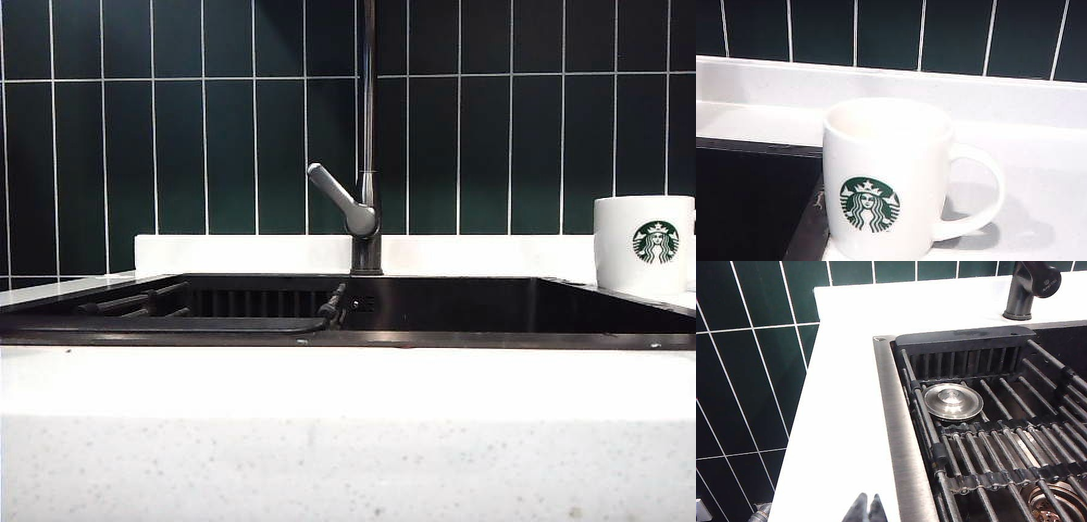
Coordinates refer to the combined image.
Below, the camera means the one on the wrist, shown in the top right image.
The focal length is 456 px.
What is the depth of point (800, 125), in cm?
51.9
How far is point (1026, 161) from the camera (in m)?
0.46
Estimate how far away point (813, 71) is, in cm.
54.1
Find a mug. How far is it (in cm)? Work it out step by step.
Location: (884, 182)
Edges: (824, 182), (1005, 182)
Span in the image = 1005 - 824 = 181 px
Physical span ≈ 11.6 cm
Depth = focal length × physical span / span in the image = 456 × 11.6 / 181 = 29.2 cm
